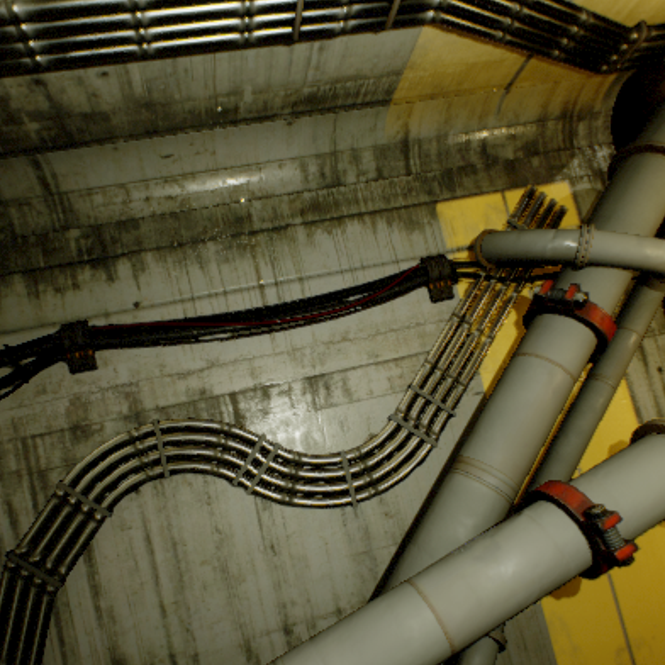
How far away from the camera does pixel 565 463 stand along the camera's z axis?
425cm

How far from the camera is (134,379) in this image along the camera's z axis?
165 inches

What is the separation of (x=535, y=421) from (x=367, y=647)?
197 cm

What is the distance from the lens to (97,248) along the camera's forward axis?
4.40 meters

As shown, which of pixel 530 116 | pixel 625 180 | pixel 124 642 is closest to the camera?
pixel 124 642

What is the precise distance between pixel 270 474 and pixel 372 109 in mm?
3044

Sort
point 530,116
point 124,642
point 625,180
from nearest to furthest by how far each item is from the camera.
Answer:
point 124,642 < point 625,180 < point 530,116

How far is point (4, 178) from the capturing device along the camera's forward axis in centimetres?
416

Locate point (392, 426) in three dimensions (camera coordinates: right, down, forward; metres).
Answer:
(0.48, 0.79, 4.38)

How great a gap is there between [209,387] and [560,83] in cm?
395

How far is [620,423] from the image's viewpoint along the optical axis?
4863 mm

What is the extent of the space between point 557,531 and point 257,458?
215 centimetres

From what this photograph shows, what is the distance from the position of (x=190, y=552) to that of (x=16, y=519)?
1315mm

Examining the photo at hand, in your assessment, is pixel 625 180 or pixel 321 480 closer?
pixel 321 480

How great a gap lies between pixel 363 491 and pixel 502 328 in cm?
189

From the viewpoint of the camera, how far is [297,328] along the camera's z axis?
4.54m

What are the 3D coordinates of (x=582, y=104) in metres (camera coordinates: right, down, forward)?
(2.23, -2.00, 5.40)

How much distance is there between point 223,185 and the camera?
4693 millimetres

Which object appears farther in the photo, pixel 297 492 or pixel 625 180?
pixel 625 180

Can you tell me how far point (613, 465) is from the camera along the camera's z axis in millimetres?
3585

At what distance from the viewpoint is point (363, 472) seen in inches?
169

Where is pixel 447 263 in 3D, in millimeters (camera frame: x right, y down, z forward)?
(949, -542, 4800)

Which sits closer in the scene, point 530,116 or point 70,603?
point 70,603
